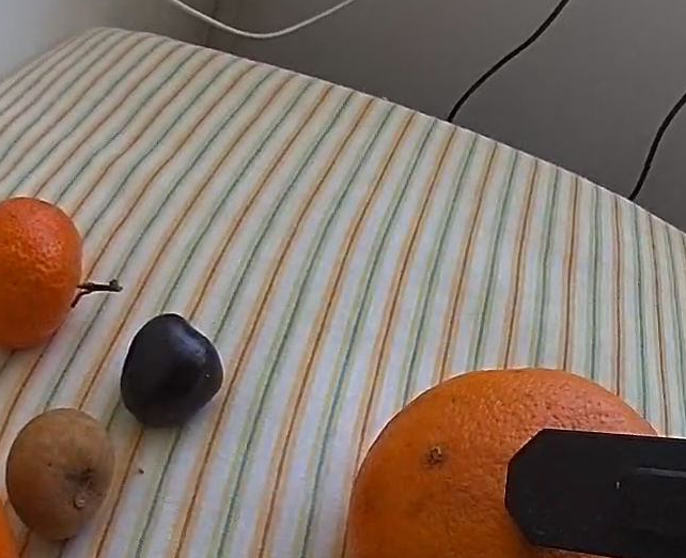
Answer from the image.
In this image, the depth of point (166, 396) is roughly 6 inches.
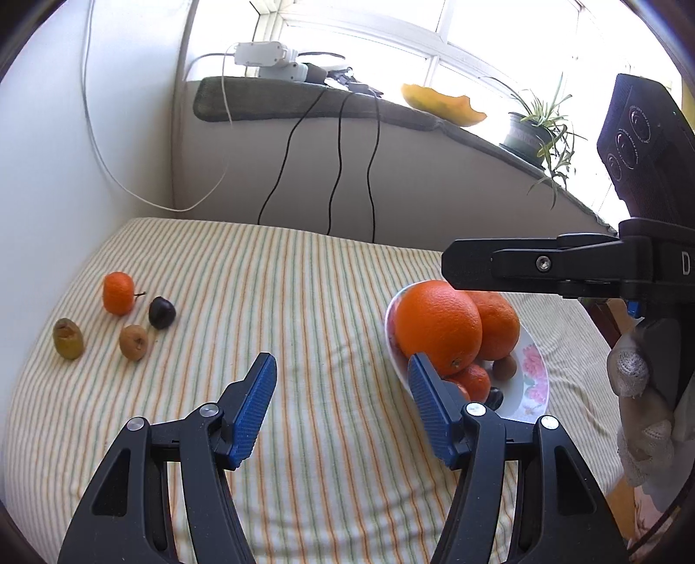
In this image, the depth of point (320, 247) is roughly 13 inches.
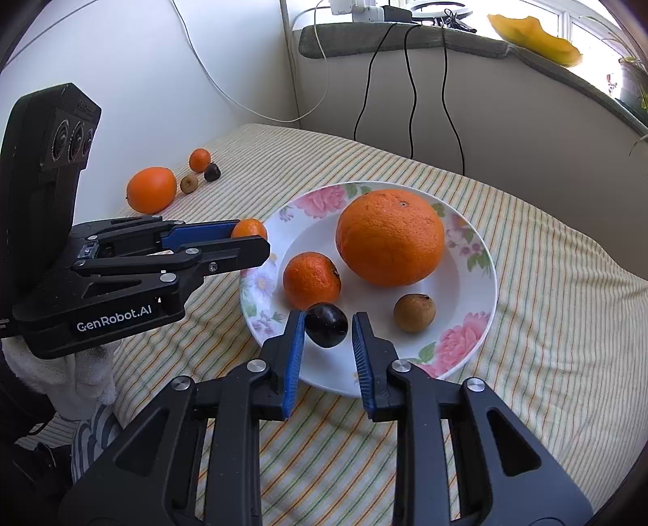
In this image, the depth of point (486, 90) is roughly 11 inches.
